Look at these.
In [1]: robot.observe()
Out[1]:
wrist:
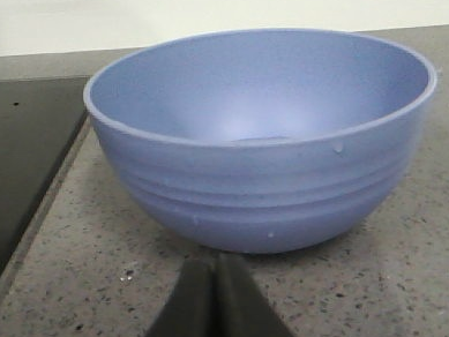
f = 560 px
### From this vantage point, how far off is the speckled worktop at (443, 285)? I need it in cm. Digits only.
23.0

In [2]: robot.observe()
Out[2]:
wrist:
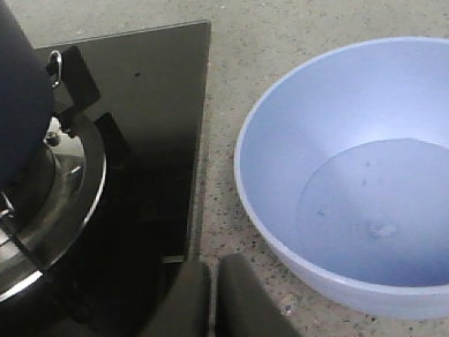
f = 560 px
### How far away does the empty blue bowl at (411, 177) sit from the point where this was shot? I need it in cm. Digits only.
32.6

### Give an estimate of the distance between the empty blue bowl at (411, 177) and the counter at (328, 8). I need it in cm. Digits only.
18.9

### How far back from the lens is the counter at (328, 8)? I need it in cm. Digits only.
45.6

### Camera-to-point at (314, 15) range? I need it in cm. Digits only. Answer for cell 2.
45.5

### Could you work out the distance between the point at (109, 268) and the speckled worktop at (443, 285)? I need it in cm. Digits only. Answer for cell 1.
14.1

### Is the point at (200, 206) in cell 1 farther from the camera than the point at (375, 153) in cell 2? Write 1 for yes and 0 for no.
0

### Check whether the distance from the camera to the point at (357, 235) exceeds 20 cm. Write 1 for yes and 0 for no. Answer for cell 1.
1

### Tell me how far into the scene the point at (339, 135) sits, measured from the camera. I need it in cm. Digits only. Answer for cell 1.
18.5

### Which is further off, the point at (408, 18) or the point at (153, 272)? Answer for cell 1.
point at (408, 18)

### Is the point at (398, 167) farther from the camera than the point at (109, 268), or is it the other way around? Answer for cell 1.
point at (109, 268)

